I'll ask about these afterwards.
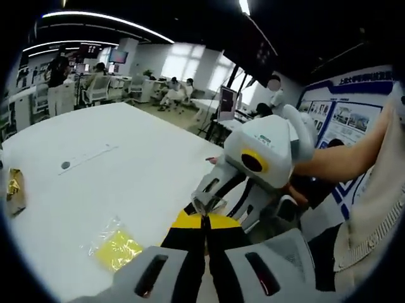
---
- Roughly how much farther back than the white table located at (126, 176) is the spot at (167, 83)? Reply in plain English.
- Looks like 3.58 m.
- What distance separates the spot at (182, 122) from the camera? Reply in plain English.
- 3.19 m from the camera.
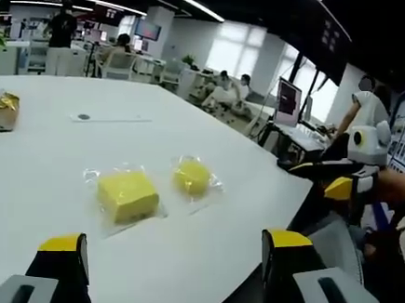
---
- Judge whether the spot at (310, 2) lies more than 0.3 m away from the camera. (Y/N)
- Y
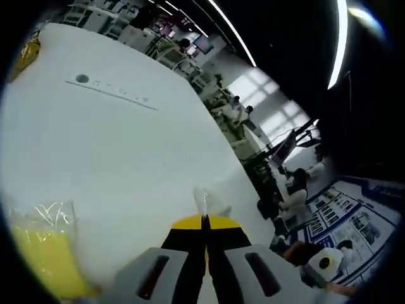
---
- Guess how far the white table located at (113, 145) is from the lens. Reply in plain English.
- About 0.20 m from the camera.
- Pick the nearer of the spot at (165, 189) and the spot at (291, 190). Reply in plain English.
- The spot at (165, 189), by the look of it.
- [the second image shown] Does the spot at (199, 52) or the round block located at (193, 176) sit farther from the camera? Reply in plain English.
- Looks like the spot at (199, 52).
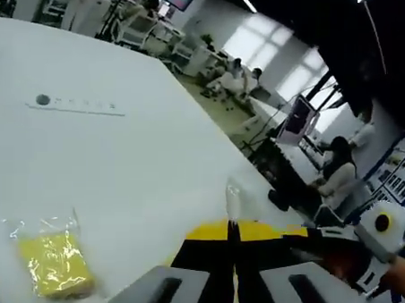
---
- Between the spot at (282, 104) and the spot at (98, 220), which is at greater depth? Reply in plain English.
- It's the spot at (282, 104).
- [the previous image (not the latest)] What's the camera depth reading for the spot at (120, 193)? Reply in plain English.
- 0.16 m.
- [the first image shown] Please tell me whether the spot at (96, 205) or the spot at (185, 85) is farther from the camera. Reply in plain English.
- Looks like the spot at (185, 85).
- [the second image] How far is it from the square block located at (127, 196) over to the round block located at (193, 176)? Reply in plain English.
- Approximately 0.17 m.
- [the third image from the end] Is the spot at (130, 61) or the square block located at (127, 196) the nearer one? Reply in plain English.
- The square block located at (127, 196), it seems.
